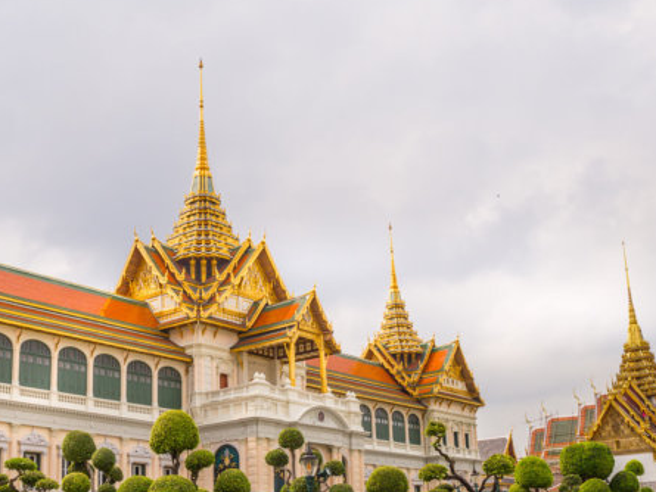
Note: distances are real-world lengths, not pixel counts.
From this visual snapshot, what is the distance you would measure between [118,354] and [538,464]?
18.1m

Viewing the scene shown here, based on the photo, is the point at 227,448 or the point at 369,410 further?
the point at 369,410

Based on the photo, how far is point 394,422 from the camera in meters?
57.1

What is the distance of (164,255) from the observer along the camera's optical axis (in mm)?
45967

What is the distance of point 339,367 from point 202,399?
14.8 meters

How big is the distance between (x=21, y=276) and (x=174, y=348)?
24.5ft

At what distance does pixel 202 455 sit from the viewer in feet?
82.3

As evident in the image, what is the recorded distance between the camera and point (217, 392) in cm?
4238

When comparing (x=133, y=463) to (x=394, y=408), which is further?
(x=394, y=408)

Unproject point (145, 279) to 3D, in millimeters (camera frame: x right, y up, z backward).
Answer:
(-8828, -1604, -46509)

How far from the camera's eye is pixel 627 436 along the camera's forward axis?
67.0m

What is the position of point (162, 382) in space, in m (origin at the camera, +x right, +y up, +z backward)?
(-7.23, -5.98, -42.16)

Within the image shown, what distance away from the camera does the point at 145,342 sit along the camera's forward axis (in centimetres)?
4131

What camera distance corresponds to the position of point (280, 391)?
42484mm

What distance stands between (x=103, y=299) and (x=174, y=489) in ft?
71.3

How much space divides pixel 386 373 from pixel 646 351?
2342 cm

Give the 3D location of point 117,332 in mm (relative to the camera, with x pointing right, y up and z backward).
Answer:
(-8900, -3647, -40532)

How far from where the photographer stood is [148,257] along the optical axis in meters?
45.8

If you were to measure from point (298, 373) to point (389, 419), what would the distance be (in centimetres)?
1123

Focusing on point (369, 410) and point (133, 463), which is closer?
point (133, 463)

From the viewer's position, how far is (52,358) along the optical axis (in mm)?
37447
